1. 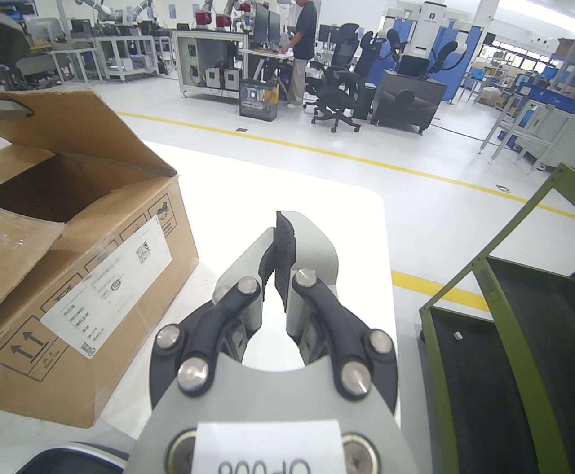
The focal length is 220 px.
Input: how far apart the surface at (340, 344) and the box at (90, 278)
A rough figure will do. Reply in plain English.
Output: Straight-line distance, the surface at (340, 344) to the box at (90, 278): 0.2 m.
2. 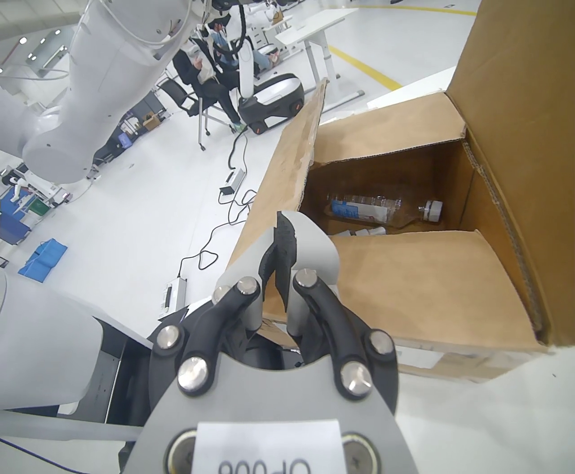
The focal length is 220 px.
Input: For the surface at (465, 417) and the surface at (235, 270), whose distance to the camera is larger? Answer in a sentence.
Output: Of the surface at (465, 417) and the surface at (235, 270), the more remote from the camera is the surface at (465, 417).
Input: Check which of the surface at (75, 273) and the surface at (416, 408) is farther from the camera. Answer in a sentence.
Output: Depth comparison of the surface at (75, 273) and the surface at (416, 408): the farther is the surface at (75, 273).
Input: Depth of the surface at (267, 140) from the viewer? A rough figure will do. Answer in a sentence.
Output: The scene depth at the surface at (267, 140) is 2.2 m.
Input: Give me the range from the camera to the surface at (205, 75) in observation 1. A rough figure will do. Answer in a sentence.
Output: From the lens, the surface at (205, 75) in observation 1 is about 3.4 m away.
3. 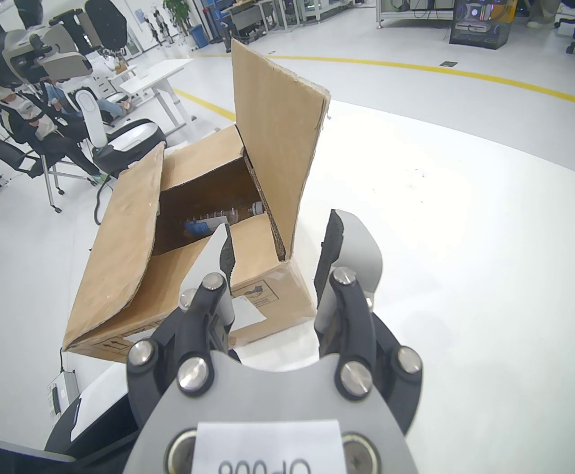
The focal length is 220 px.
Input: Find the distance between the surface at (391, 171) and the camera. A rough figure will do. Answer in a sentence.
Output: The surface at (391, 171) appears at a camera distance of 0.4 m.
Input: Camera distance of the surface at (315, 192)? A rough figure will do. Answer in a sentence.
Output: The range from the camera to the surface at (315, 192) is 0.4 m.
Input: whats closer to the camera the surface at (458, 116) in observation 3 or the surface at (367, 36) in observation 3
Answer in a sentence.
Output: In the depth comparison of the surface at (458, 116) in observation 3 and the surface at (367, 36) in observation 3, the closer one is the surface at (458, 116) in observation 3.
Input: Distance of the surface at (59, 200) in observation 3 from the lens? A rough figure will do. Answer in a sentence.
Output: Seen from the camera, the surface at (59, 200) in observation 3 lies at a depth of 2.4 m.
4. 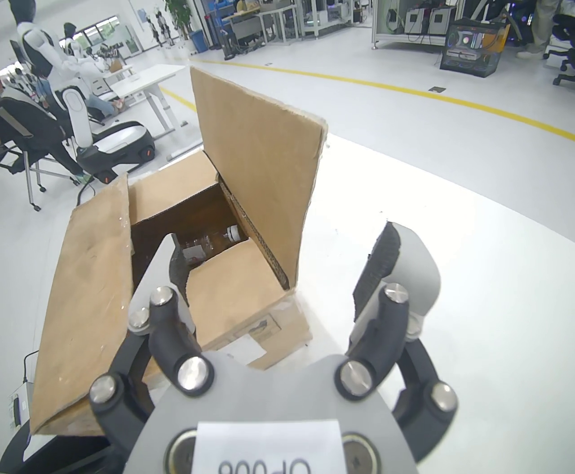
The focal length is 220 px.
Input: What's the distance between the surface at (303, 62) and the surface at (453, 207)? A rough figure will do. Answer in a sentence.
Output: In the real scene, the surface at (303, 62) and the surface at (453, 207) are separated by 4.0 m, point to point.
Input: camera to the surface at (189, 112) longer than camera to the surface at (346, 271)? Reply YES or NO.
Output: YES
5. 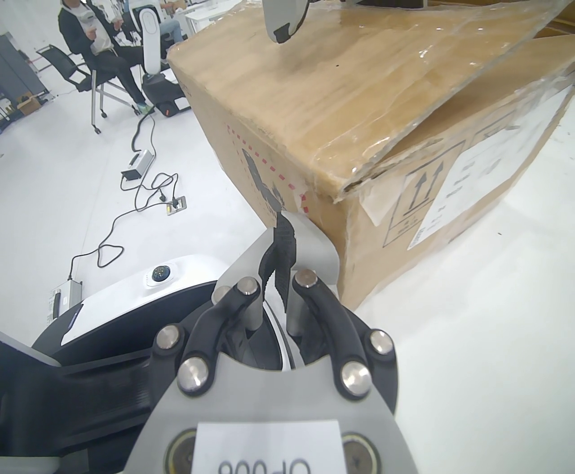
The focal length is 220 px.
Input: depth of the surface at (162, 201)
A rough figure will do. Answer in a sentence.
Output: The camera sees the surface at (162, 201) at a depth of 1.3 m.
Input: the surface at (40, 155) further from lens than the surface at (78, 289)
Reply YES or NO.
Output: YES
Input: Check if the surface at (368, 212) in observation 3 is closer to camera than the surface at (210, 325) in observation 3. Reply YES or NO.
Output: NO
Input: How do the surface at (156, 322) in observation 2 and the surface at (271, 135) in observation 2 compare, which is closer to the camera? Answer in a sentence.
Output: When the surface at (156, 322) in observation 2 and the surface at (271, 135) in observation 2 are compared by distance to the camera, the closer is the surface at (156, 322) in observation 2.
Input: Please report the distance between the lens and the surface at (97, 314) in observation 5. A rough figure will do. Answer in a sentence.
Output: From where the picture was taken, the surface at (97, 314) in observation 5 is about 0.5 m away.
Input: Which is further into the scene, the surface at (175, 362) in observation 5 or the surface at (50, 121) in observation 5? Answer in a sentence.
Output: Between the surface at (175, 362) in observation 5 and the surface at (50, 121) in observation 5, the one lying at greater depth is the surface at (50, 121) in observation 5.
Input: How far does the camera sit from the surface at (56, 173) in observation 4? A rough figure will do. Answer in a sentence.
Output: Seen from the camera, the surface at (56, 173) in observation 4 lies at a depth of 2.2 m.
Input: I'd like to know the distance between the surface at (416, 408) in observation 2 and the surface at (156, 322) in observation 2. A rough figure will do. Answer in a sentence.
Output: The straight-line distance between the surface at (416, 408) in observation 2 and the surface at (156, 322) in observation 2 is 1.5 m.
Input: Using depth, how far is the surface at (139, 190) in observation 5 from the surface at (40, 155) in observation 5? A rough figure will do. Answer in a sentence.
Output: A string stretched from the surface at (139, 190) in observation 5 to the surface at (40, 155) in observation 5 would measure 2.0 m.
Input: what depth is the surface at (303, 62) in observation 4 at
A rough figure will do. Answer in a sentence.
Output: The surface at (303, 62) in observation 4 appears at a camera distance of 3.3 m.
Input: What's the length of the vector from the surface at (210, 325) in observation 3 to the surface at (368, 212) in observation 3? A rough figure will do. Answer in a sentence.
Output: Taking depth into account, the surface at (210, 325) in observation 3 and the surface at (368, 212) in observation 3 are 0.4 m apart.
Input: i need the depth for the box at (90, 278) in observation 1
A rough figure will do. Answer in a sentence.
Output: The camera's distance to the box at (90, 278) in observation 1 comes out to 0.2 m.
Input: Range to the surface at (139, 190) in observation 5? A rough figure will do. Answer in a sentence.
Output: The surface at (139, 190) in observation 5 has a depth from the camera of 1.5 m.
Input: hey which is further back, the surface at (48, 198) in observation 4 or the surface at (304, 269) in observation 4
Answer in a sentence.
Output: Between the surface at (48, 198) in observation 4 and the surface at (304, 269) in observation 4, the greater distance from the camera belongs to the surface at (48, 198) in observation 4.
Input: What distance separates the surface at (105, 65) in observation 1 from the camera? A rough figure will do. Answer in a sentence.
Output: Along the camera's viewing axis, the surface at (105, 65) in observation 1 is 3.9 m out.
